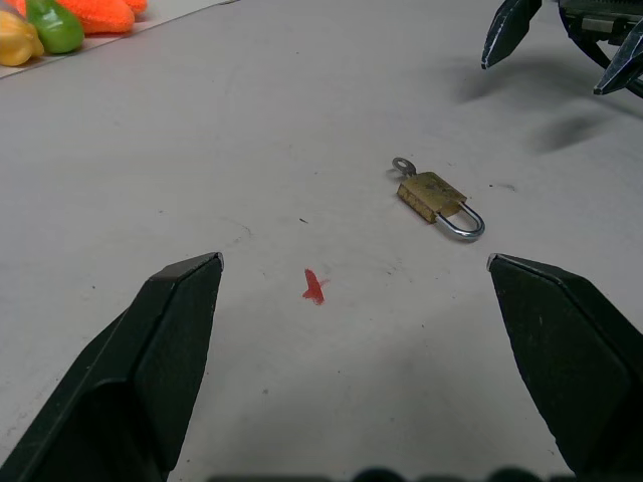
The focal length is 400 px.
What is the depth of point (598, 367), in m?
0.065
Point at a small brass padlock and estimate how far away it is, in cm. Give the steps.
Position in the image: (425, 191)
Opposite edges: (406, 178), (480, 234)
Apparent span = sqrt((480 - 406)^2 + (234 - 178)^2) = 93 px
Real span ≈ 4.3 cm
Depth = focal length * real span / apparent span = 400 * 4.3 / 93 = 18.5 cm
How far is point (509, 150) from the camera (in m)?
0.234
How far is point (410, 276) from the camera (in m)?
0.157
